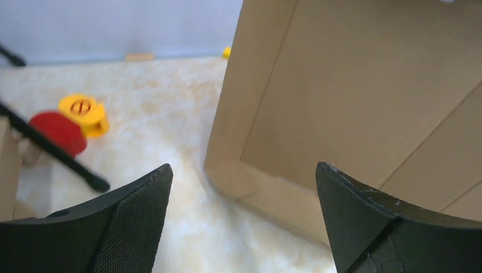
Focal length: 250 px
Nearer to the end effector: the box at (352, 91) or the yellow block at (79, 107)?
=> the box
